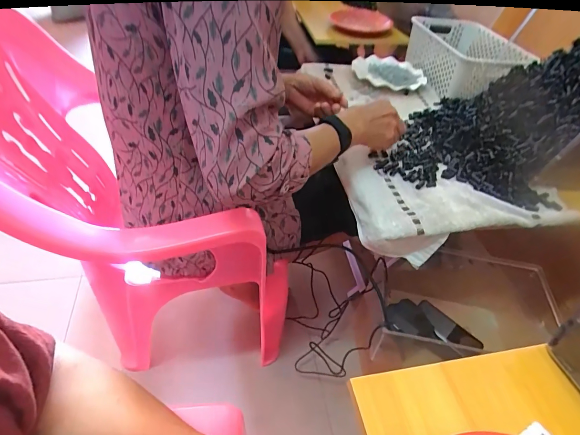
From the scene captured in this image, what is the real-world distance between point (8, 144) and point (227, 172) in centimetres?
37.6

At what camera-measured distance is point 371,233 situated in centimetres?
52.7

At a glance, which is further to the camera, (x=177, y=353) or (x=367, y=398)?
(x=177, y=353)

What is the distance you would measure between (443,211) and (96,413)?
0.50 meters

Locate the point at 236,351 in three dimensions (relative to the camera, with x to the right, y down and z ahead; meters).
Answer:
(-0.135, 0.340, 0.887)

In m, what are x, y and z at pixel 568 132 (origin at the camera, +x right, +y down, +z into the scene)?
(0.474, -0.145, 0.596)

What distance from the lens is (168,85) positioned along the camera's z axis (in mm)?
423

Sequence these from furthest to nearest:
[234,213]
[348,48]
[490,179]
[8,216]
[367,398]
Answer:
[348,48]
[490,179]
[234,213]
[8,216]
[367,398]

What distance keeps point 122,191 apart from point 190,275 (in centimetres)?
19.3

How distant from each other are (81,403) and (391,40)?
1135mm

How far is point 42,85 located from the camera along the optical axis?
628 millimetres

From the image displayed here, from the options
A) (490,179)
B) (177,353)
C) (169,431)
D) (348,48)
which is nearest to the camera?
(169,431)

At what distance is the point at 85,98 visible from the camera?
2.289 ft

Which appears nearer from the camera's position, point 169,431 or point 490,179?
point 169,431

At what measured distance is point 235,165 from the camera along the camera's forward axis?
39.9 cm

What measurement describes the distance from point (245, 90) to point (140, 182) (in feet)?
0.78

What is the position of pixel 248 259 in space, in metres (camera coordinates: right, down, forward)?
(-0.068, 0.070, 0.578)

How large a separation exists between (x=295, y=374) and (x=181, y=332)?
0.30m

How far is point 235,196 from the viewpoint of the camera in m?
0.42

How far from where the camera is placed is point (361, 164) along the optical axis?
0.63m

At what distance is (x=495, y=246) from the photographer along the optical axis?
30.70 inches

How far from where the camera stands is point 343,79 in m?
0.83

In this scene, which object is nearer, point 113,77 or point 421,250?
point 113,77
